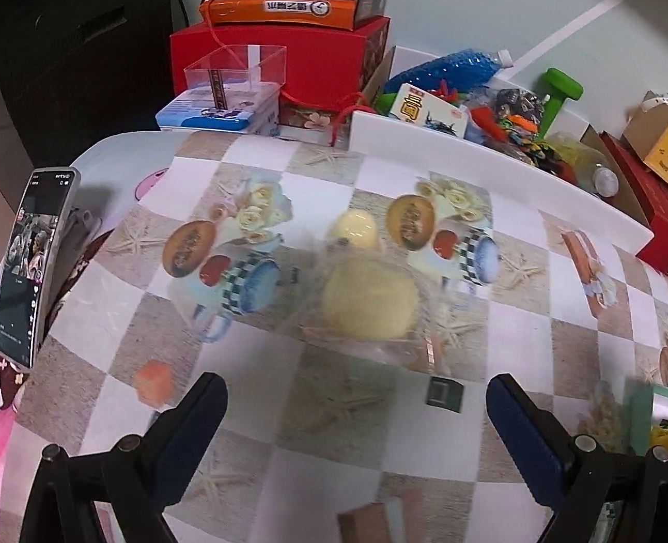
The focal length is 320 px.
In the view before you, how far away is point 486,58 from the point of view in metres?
0.37

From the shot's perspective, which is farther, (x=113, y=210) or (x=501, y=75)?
(x=501, y=75)

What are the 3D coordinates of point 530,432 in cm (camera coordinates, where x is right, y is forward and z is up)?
(5.6, 6.9, -4.6)

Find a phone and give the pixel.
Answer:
(33,268)

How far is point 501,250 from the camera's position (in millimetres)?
239

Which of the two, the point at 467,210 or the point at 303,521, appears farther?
the point at 467,210

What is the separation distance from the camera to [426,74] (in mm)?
424

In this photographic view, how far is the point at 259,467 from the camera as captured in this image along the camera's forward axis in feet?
0.49

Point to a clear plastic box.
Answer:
(235, 69)

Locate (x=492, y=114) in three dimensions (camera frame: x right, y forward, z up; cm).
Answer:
(22.7, 38.3, 23.3)

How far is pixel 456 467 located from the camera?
0.15 metres

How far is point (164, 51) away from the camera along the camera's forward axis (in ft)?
1.18

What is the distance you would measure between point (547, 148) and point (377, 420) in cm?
48.7

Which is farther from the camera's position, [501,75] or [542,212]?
[501,75]

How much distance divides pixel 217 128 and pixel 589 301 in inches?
16.96

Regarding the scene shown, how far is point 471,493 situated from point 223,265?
224 millimetres

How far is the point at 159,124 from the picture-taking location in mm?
336

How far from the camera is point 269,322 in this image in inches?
7.79

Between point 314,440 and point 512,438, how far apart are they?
0.374 feet
